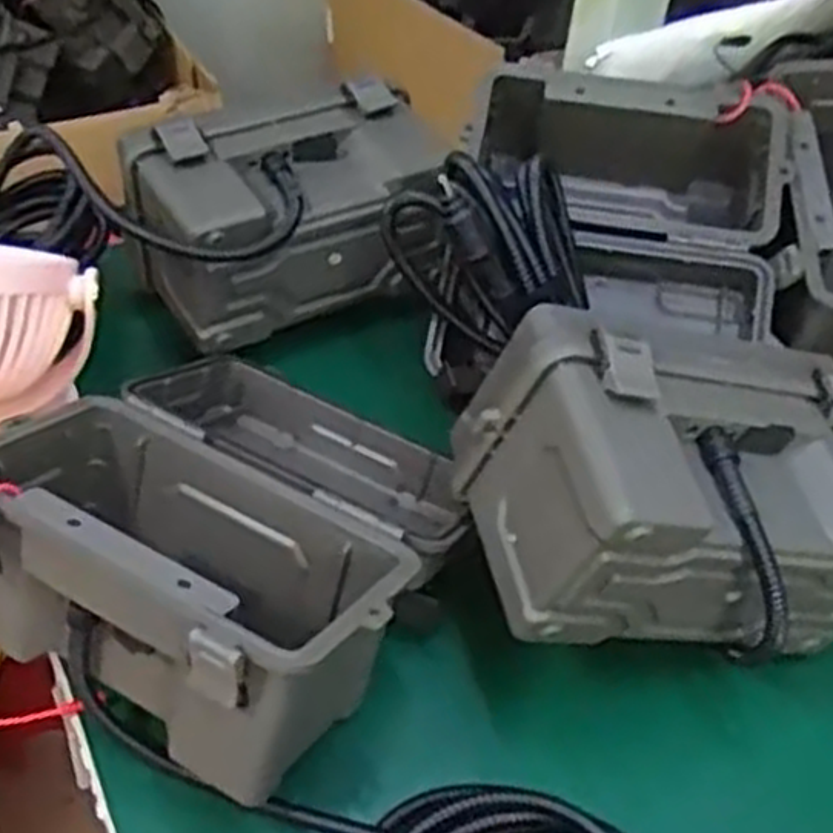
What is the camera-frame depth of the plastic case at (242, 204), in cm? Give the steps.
Opposite edges: (129, 213), (446, 146)
True size across the line of sight ≈ 17.8 cm
Size in pixels = sqrt((446 - 129)^2 + (213 - 146)^2) = 324 px
Focal length ≈ 1110 px
Distance = focal length * true size / size in pixels = 1110 * 17.8 / 324 = 61.0 cm
